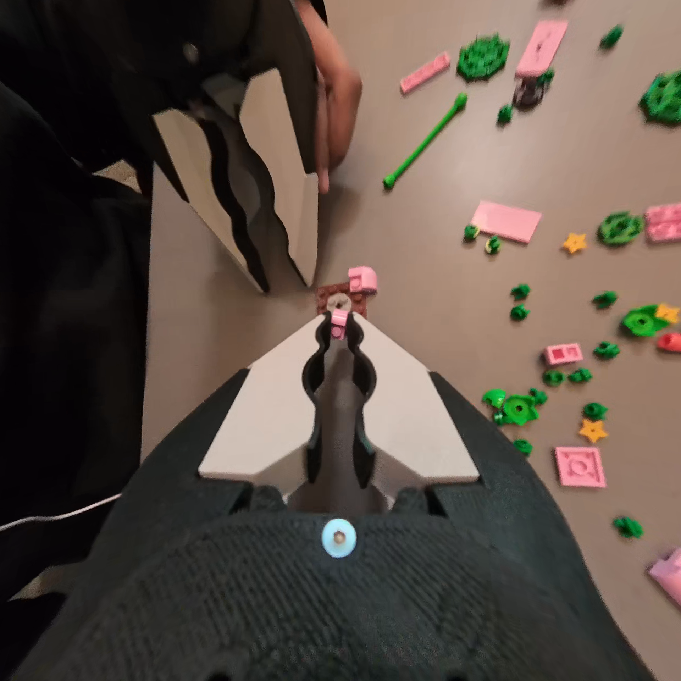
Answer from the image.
**What's the camera's distance to the spot at pixel (62, 497)? Give it in centimetres. Return JSON.**
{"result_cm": 19.6}

**What's the depth to the small pink rounded brick at (339, 320)? Give it in centimetres. Return JSON.**
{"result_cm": 14.8}

**What distance is there between the spot at pixel (309, 226) and the small pink rounded brick at (339, 320)? Give it in centimetres. Return JSON.**
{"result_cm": 5.9}

